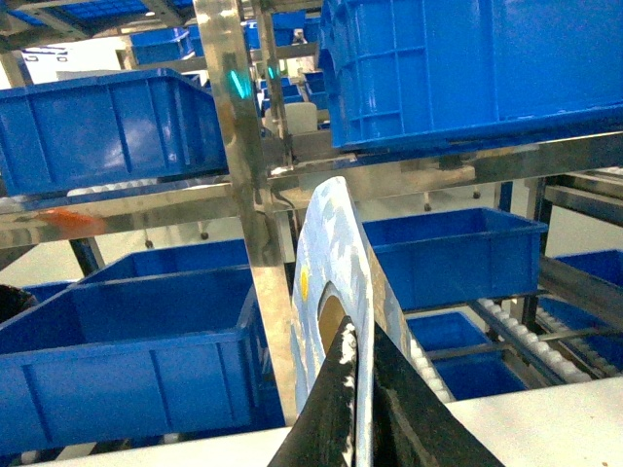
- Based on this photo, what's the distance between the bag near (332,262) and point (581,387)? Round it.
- 59 cm
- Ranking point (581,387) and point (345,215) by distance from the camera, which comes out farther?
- point (581,387)
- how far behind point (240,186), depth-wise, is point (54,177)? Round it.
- 28 cm
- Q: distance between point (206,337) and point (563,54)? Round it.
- 55 cm
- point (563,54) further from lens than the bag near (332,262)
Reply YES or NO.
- YES
